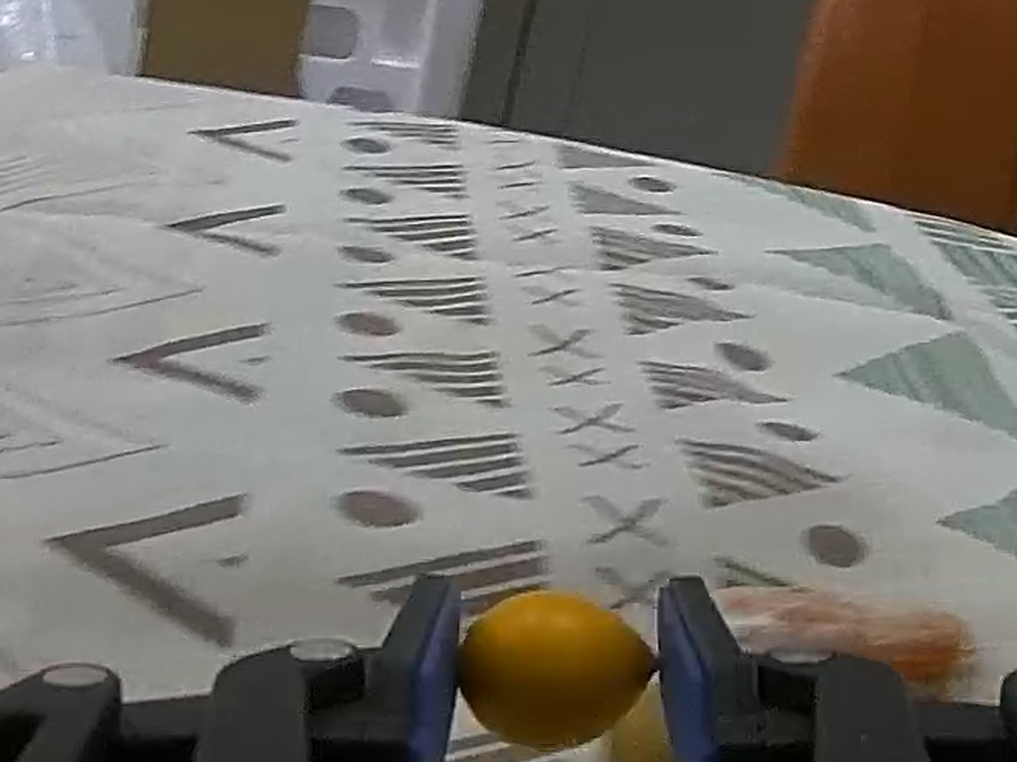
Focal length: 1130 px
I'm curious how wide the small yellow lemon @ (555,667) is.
2.0 centimeters
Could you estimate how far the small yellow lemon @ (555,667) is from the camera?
12.9 centimeters
